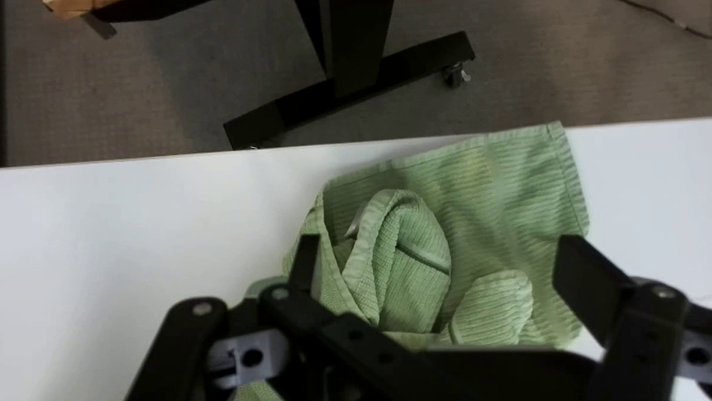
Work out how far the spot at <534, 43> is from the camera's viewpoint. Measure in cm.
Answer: 117.5 centimetres.
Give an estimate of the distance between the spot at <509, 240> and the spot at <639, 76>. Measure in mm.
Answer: Approximately 1093 millimetres.
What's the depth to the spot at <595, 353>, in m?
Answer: Its depth is about 0.356 metres.
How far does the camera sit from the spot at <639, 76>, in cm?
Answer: The camera is 116.8 centimetres from the spot at <639, 76>.
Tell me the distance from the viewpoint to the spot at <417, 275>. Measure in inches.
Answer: Looks like 12.7 inches.
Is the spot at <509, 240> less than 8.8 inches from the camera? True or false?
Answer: False
